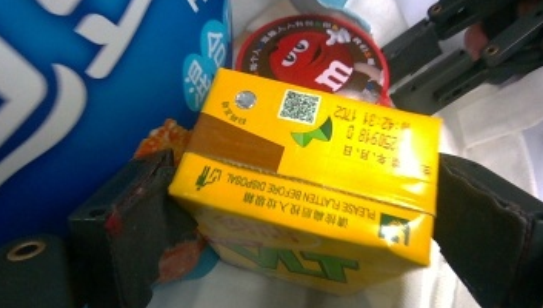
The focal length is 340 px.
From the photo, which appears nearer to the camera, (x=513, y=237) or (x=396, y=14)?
(x=513, y=237)

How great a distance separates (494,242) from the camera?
6.9 cm

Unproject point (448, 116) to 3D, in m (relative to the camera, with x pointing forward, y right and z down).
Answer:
(0.186, 0.098, -0.021)

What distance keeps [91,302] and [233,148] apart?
0.045 metres

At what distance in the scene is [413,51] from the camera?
18.9 centimetres

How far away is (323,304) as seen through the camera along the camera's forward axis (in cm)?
16.7

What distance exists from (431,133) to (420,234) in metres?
0.028

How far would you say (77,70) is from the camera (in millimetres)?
65

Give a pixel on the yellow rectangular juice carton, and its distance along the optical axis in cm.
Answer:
[311, 187], 8.2 cm

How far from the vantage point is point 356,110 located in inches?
3.58

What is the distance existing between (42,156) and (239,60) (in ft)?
0.300

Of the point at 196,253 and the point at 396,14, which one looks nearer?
the point at 196,253

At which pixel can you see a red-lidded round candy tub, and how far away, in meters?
(311,51), 0.140 meters

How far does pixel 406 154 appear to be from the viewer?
0.280 feet

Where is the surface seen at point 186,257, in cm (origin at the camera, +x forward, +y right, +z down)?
(13.3, -3.4, 4.2)

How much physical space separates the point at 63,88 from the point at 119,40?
0.018 m

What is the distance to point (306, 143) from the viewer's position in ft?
0.284

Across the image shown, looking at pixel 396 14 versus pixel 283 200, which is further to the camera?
pixel 396 14

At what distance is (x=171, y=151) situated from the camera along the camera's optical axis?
0.095 meters
